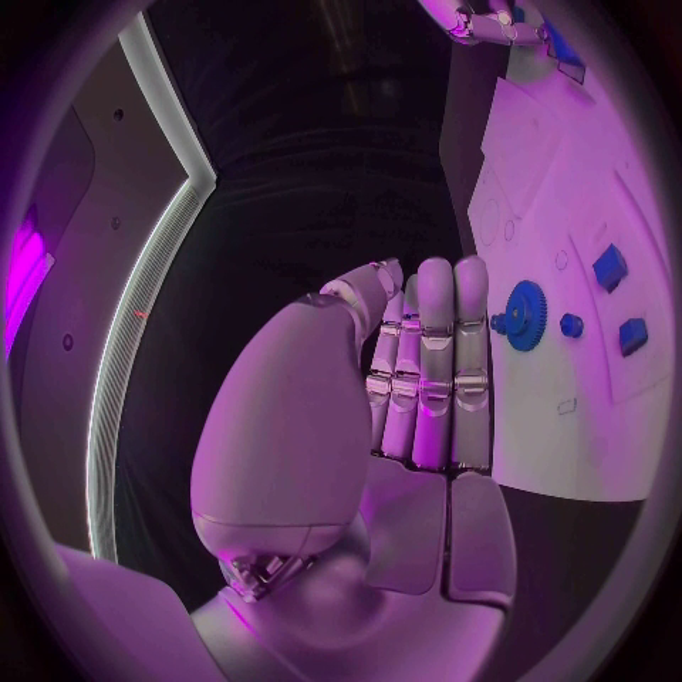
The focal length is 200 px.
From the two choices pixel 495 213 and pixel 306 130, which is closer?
pixel 495 213

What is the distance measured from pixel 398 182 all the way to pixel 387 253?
345 millimetres

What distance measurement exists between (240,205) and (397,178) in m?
0.95

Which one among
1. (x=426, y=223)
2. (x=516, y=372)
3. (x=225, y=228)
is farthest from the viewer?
(x=225, y=228)

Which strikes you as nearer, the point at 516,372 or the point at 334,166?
the point at 516,372

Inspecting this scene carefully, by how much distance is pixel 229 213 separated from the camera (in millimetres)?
1032

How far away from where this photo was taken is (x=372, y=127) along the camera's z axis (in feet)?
2.64

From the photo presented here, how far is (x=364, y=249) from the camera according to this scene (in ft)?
2.38

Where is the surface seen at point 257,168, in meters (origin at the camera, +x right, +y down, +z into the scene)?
(-0.605, -0.975, 1.077)

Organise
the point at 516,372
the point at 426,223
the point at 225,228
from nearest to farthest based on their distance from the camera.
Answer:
the point at 516,372 < the point at 426,223 < the point at 225,228

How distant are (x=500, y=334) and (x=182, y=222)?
192.3cm

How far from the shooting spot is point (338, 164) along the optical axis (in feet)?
2.93

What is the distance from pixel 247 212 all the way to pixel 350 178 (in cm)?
62.3

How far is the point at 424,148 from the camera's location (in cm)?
75.0

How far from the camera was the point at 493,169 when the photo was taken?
19.3cm

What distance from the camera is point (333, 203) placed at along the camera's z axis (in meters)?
0.83

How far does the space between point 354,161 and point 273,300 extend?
28.81 inches

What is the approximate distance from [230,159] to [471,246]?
1.81m

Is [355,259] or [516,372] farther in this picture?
[355,259]

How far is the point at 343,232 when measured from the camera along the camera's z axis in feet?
2.53

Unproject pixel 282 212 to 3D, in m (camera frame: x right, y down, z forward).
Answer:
(-0.324, -0.540, 0.899)

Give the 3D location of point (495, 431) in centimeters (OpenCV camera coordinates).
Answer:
(19.7, 9.4, 19.5)

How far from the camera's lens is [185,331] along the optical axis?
84.6cm
